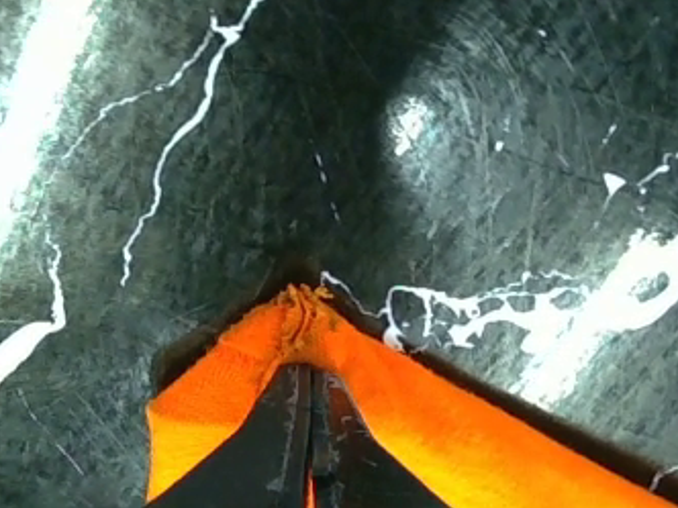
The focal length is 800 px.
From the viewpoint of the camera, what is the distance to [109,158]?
0.433 ft

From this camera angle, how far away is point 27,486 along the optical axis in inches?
6.33

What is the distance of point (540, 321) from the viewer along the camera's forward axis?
152 mm

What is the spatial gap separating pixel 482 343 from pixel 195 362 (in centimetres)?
5.5

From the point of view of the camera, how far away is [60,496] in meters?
0.163

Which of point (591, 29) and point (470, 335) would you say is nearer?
point (591, 29)

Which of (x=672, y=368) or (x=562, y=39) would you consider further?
(x=672, y=368)

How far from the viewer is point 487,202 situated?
0.461 ft

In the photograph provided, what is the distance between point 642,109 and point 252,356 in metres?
0.080

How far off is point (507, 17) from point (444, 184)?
0.095ft

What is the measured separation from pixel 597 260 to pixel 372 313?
0.042 meters

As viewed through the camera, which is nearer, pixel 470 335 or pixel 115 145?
pixel 115 145

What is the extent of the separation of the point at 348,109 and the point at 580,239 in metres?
0.049

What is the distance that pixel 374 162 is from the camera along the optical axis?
136mm

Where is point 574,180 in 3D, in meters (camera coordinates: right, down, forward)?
(0.041, -0.013, 0.140)

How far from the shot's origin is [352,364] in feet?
0.486

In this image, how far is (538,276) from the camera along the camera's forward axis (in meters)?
0.148

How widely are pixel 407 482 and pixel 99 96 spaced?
3.07 inches

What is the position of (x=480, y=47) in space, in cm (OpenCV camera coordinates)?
(2.3, -3.3, 12.9)

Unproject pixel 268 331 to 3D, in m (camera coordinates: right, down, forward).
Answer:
(-0.013, 0.014, 0.145)

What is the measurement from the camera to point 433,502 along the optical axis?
86 mm
